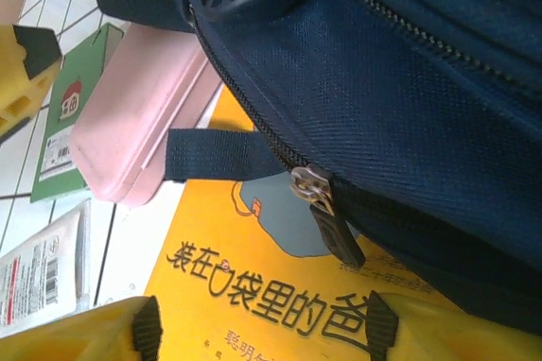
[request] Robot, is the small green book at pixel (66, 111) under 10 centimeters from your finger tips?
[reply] No.
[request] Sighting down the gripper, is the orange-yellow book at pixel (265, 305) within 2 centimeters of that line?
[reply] No.
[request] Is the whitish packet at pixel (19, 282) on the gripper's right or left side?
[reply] From what I can see, left.
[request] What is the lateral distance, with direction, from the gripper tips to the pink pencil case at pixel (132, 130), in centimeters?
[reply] Best guess: 7.5 centimeters left.
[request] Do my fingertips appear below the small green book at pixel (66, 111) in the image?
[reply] Yes.
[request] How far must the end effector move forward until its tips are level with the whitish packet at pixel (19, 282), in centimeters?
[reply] Looks like 16.5 centimeters.
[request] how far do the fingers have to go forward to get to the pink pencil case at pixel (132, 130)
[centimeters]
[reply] 14.2 centimeters more.
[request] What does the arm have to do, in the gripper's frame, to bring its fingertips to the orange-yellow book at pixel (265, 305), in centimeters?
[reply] It's 0.2 centimeters right, 3.7 centimeters down and 3.9 centimeters forward in the gripper's frame.
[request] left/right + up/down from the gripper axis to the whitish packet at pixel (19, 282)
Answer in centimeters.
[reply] In the tool frame, pointing the fingers straight at the whitish packet at pixel (19, 282) calls for a shift of 19.7 centimeters left and 14.1 centimeters down.
